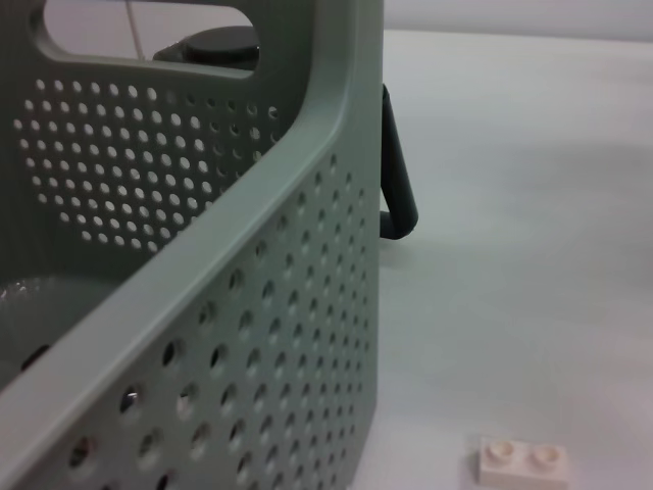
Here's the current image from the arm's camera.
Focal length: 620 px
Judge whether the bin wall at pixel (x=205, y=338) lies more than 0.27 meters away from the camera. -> no
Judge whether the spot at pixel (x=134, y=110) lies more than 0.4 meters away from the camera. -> no
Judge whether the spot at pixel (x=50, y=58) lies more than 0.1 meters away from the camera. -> yes
